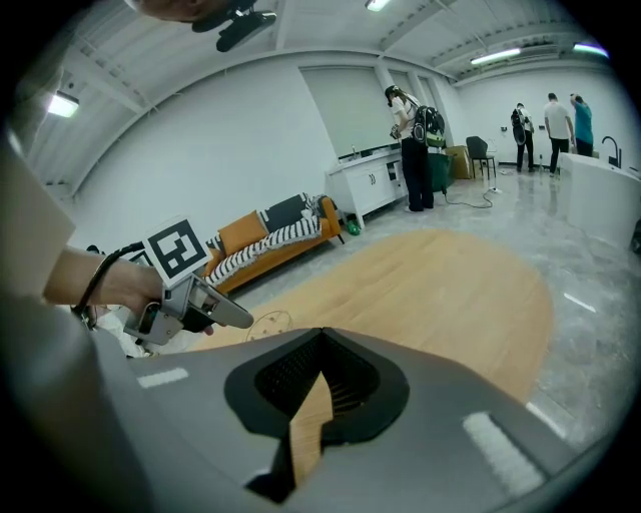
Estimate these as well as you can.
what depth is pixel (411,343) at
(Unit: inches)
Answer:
7.9 in.
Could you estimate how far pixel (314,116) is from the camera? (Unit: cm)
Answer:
162.2 cm.
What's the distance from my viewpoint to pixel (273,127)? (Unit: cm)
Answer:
152.1 cm.
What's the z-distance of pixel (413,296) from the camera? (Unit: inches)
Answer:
10.7 in.
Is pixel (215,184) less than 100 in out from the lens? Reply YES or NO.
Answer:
YES.
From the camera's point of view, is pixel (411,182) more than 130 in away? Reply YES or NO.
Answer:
NO.
